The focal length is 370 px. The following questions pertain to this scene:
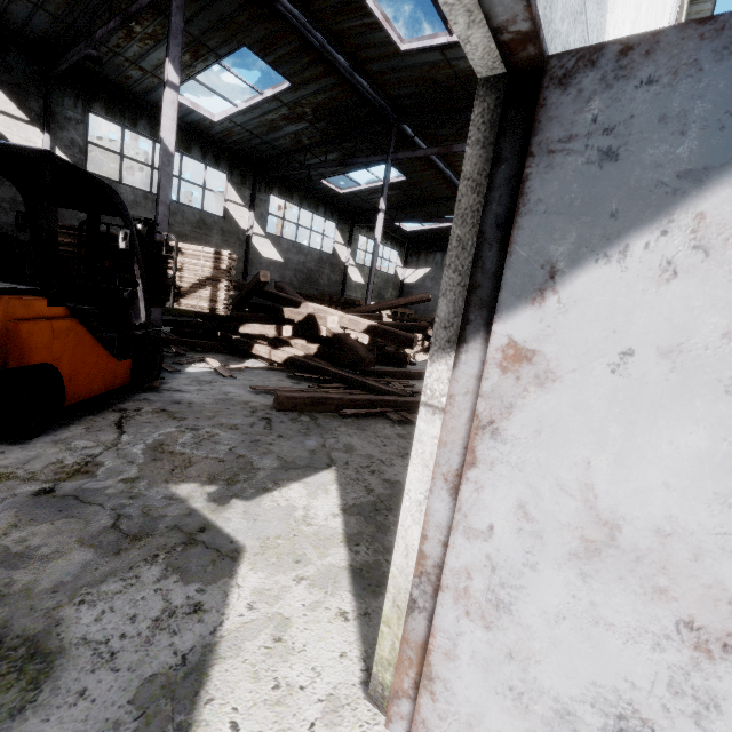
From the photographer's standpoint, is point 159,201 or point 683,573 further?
point 159,201

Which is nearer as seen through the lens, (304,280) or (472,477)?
(472,477)

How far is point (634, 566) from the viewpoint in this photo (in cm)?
86

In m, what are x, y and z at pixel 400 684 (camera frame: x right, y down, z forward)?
(0.12, 1.12, 1.29)

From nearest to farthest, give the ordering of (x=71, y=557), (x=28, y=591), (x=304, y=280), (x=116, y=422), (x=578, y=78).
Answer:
(x=578, y=78)
(x=28, y=591)
(x=71, y=557)
(x=116, y=422)
(x=304, y=280)

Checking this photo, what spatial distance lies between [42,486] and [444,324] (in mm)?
2878

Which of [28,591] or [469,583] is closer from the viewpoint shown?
[469,583]

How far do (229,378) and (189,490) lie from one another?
388 cm

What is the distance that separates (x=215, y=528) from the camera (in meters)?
2.29

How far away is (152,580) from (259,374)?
5341mm

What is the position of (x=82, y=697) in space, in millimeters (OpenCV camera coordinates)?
(-989, 1156, 1278)

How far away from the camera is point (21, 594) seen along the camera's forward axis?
5.36 ft

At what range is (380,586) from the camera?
2018 mm

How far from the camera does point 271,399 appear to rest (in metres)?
5.39

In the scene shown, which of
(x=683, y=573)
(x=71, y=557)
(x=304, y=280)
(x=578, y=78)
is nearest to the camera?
(x=683, y=573)

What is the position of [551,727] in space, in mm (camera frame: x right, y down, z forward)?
(494, 962, 972)

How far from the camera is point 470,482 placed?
1.08 m

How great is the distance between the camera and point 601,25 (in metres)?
1.38

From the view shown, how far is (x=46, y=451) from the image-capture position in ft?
9.55

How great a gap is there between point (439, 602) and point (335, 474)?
87.5 inches

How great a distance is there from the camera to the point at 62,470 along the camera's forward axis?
2670 millimetres

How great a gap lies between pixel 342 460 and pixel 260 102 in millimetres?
14688

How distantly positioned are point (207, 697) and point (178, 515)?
123 centimetres
